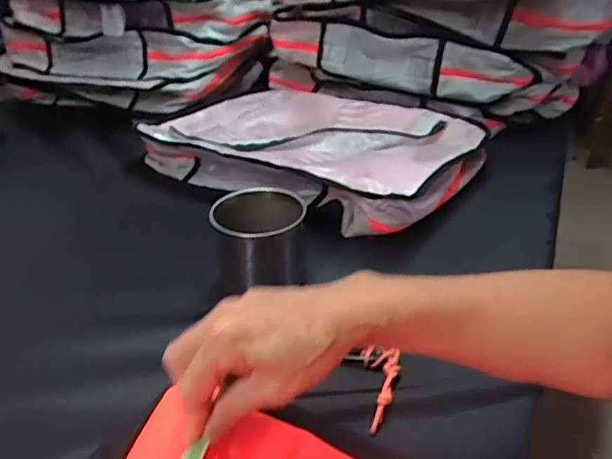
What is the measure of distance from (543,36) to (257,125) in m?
0.511

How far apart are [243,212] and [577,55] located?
0.691 m

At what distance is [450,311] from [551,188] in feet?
1.680

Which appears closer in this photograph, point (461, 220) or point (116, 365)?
point (116, 365)

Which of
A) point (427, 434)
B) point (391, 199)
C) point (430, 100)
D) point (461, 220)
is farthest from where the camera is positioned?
point (430, 100)

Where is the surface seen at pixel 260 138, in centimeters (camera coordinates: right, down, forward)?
(-7.7, -15.5, 88.3)

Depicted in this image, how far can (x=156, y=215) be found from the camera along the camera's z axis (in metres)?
0.793

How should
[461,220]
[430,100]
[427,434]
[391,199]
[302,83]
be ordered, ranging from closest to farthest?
[427,434], [391,199], [461,220], [430,100], [302,83]

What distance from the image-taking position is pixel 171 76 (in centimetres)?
101.0

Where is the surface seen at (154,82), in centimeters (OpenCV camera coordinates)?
(-29.2, -28.3, 99.3)

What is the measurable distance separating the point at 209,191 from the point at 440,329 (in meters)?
0.515

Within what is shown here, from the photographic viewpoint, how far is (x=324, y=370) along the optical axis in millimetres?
319

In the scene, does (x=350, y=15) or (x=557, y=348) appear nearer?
(x=557, y=348)

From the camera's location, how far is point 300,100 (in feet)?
3.210

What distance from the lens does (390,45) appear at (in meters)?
1.006

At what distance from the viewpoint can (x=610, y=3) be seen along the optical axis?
0.990 m

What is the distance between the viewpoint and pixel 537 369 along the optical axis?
33.6 cm

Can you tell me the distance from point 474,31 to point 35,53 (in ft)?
2.911

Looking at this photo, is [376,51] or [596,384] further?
[376,51]

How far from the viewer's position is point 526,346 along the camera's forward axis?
0.330 meters

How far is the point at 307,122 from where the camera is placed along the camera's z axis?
956mm

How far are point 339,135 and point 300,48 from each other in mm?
324

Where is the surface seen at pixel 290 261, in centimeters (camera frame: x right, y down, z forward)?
(-1.7, 3.6, 58.3)
